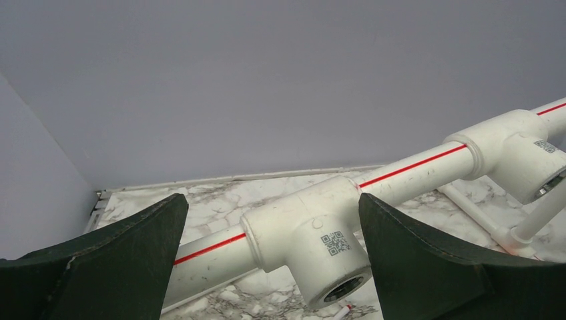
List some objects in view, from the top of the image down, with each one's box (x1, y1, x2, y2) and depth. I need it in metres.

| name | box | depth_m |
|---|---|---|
| white plastic pipe | [354, 142, 474, 206] | 0.164 |
| white plastic pipe | [512, 181, 566, 241] | 0.441 |
| white plastic pipe | [438, 184, 499, 235] | 0.608 |
| white plastic pipe | [162, 225, 257, 313] | 0.130 |

